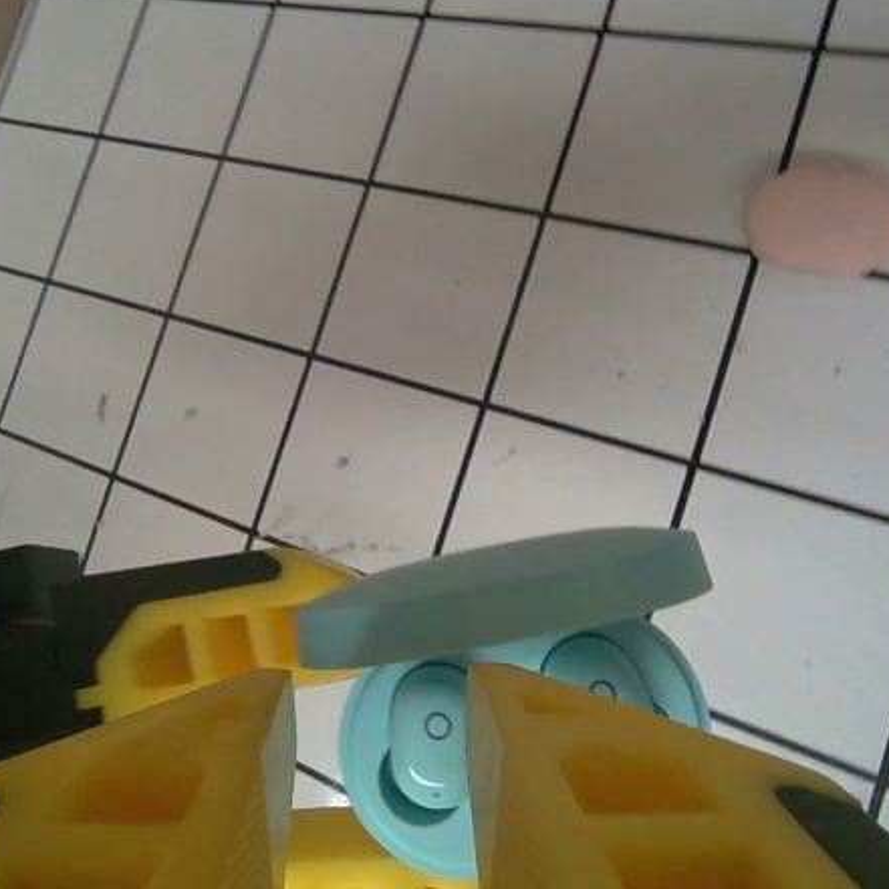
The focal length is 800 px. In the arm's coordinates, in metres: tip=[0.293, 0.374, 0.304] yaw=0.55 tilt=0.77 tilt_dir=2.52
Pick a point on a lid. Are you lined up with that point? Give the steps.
Lid: at (571, 581)
Going straight down, the gripper lands at: (454, 682)
Offset right in the image ≈ 0.022 m
Offset up in the image ≈ 0.013 m
Image right, in the arm's axes = (cos(yaw), sin(yaw)) = (cos(0.55), sin(0.55)) = (0.853, 0.523)
Image up, in the arm's axes = (-sin(yaw), cos(yaw)) = (-0.523, 0.853)
Move = offset right · image right + offset up · image up = 0.022 · (0.853, 0.523) + 0.013 · (-0.523, 0.853) = (0.012, 0.023) m
Goal = tip + move = (0.293, 0.374) + (0.012, 0.023) = (0.305, 0.397) m
Length of the move = √(0.012² + 0.023²) = 0.026 m
Lined up (within 0.02 m)? 0.026 ≥ 0.02, so no
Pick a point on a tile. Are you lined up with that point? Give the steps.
Tile: at (480, 123)
Going straight down, the gripper lands at: (454, 682)
Offset right in the image ≈ -0.042 m (measured parallel to the ground, though from here the point appears right of the landing spot)
Offset up in the image ≈ 0.257 m
Image right, in the arm's axes = (cos(yaw), sin(yaw)) = (cos(0.55), sin(0.55)) = (0.853, 0.523)
Image up, in the arm's axes = (-sin(yaw), cos(yaw)) = (-0.523, 0.853)
Move = offset right · image right + offset up · image up = -0.042 · (0.853, 0.523) + 0.257 · (-0.523, 0.853) = (-0.170, 0.197) m
Goal = tip + move = (0.293, 0.374) + (-0.170, 0.197) = (0.123, 0.571) m
Length of the move = √((-0.170)² + 0.197²) = 0.260 m
Lined up (within 0.02 m)? 0.260 ≥ 0.02, so no
